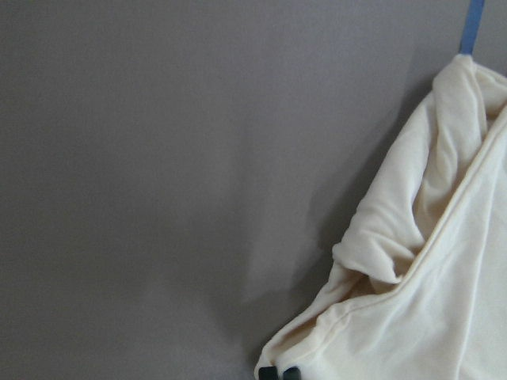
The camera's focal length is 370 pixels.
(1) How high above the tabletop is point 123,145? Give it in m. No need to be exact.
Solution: 0.00 metres
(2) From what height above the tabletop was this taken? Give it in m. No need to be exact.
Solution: 0.17 metres
